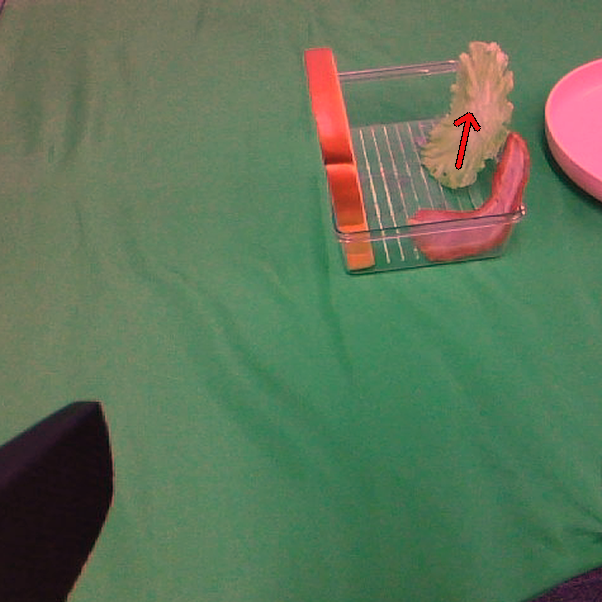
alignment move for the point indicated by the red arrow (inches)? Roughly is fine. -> Move 4 in to the right and 1 in up.
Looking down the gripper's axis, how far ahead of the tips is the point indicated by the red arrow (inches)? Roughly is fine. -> 16 in.
